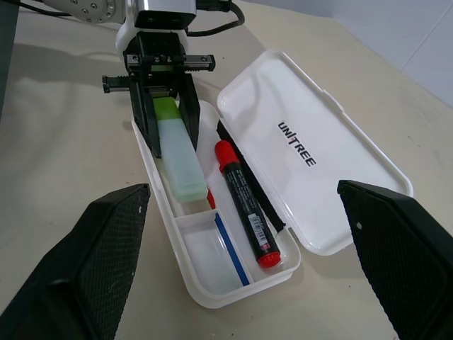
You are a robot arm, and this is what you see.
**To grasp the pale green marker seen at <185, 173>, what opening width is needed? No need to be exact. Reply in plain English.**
3 centimeters or so.

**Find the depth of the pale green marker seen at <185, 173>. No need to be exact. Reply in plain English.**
Close to 22 centimeters.

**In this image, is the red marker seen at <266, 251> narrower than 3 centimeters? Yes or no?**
Yes

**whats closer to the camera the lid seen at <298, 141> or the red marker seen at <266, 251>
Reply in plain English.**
The red marker is in front.

